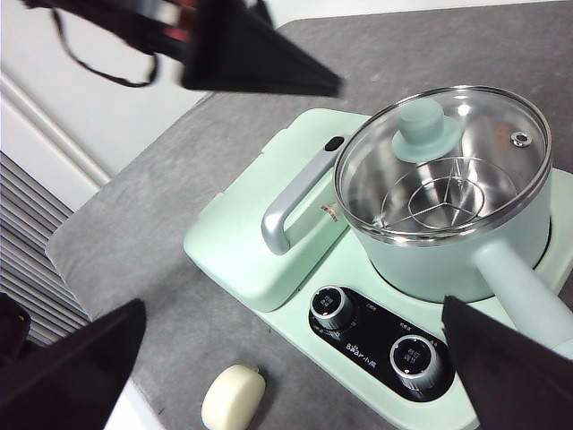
**Depth of the surface at (546, 278) from the viewer? Use inches. Round it. Spell it out.**
twelve inches

**depth of the surface at (295, 225)
Use inches. Round it. Spell it out.**
fifteen inches

**Measured from the camera, is the surface at (373, 189) farther than the surface at (442, 281)? (Y/N)**
Y

**What's the z-distance of the surface at (466, 132) from the camera? Use inches. Round it. Spell it out.**
twelve inches

**Camera distance of the surface at (310, 113)? Use inches. Round it. Spell it out.**
twenty-one inches

**Estimate the camera's range to the surface at (435, 251). Use inches. Round it. Spell it out.**
eleven inches

**Tell me how far it is between the surface at (466, 132) and the surface at (373, 189). Use inches. Round it. Spell it out.**
three inches

**Using depth, how far is the surface at (295, 225) from the surface at (546, 278)? Use inches. Round it. Spell it out.**
eight inches

